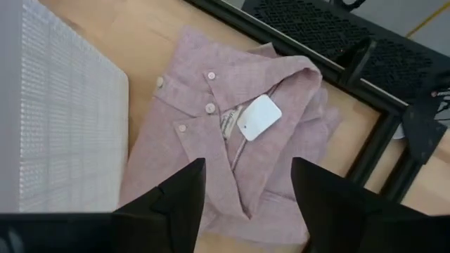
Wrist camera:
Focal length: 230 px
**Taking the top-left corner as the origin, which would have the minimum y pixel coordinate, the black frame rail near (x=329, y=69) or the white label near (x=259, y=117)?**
the black frame rail

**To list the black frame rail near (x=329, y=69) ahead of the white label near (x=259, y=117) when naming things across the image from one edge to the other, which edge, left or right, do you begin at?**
right

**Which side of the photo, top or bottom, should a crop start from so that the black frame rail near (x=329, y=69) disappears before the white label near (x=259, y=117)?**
top

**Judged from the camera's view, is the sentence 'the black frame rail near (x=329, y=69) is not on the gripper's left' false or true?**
true

